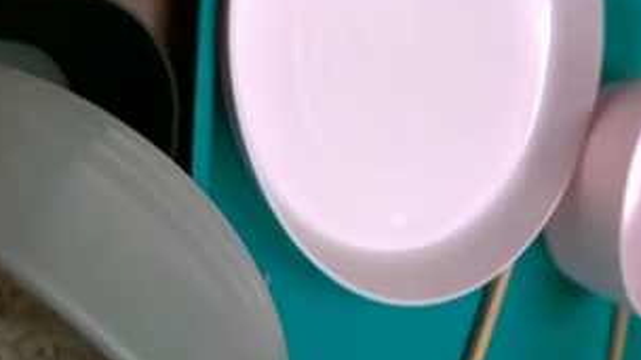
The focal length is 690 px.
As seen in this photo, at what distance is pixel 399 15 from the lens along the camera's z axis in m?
0.25

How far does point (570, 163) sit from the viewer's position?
0.30m

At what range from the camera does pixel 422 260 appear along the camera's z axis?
26.8 cm

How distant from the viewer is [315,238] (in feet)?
0.74

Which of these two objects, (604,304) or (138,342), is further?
(604,304)

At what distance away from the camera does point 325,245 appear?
23.3cm

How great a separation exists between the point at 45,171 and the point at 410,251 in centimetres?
20.8

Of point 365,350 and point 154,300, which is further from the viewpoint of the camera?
point 365,350

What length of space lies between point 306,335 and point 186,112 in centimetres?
9.5

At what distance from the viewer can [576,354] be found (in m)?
0.37

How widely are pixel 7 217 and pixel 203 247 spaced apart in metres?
0.03

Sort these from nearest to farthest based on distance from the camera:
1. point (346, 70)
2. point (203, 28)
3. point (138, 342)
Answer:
point (138, 342) < point (203, 28) < point (346, 70)

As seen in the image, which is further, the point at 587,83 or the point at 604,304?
the point at 604,304

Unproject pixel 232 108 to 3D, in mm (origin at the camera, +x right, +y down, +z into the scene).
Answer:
(-25, -20, 195)

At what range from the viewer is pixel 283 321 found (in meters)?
0.24

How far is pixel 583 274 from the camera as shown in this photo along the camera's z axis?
12.55 inches

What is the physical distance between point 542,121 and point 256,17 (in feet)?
0.51

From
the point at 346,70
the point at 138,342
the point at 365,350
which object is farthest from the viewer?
the point at 365,350

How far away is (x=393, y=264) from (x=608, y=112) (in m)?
0.12

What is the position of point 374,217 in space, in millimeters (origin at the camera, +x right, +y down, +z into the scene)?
(20, 14, 255)

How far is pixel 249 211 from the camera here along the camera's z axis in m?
0.22

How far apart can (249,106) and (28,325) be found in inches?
4.38

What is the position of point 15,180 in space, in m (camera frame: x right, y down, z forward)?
(-0.030, 0.000, 0.066)
